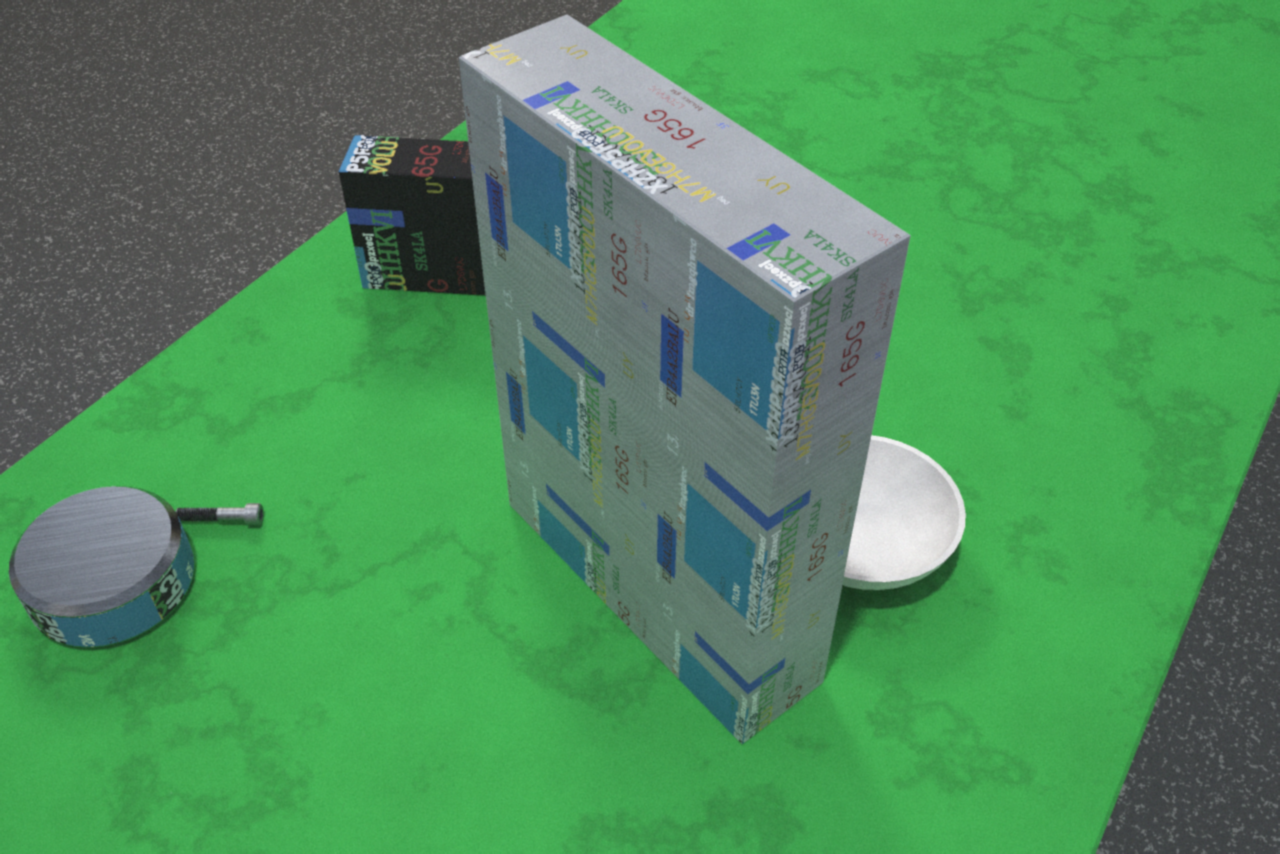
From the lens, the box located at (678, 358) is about 47.9 cm away.
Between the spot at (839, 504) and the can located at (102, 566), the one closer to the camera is the spot at (839, 504).
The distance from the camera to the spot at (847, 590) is 66.8 cm.
